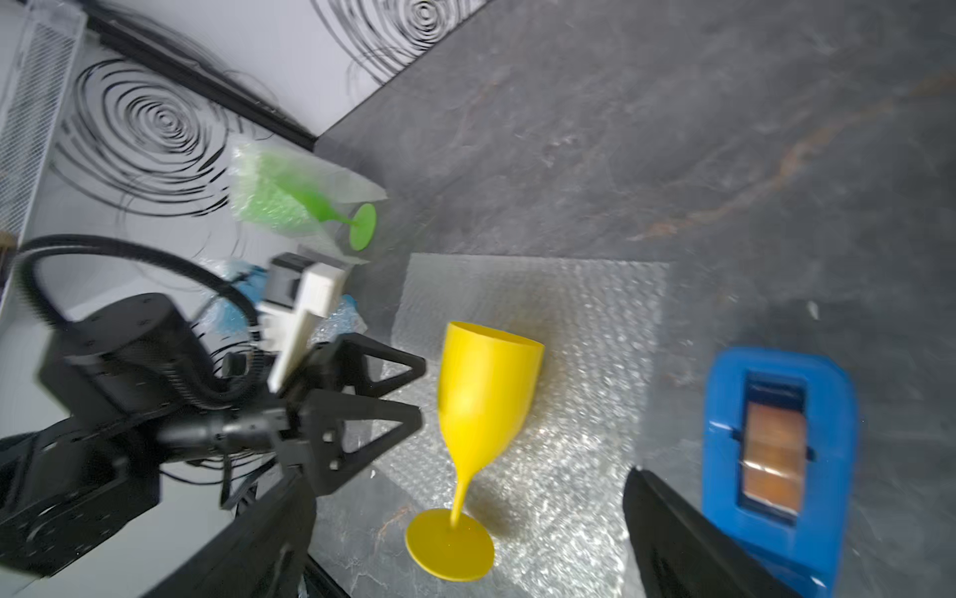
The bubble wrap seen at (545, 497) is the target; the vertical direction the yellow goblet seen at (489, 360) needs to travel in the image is down.
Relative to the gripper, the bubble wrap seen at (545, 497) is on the right.
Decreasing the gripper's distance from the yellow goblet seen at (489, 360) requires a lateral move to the right.
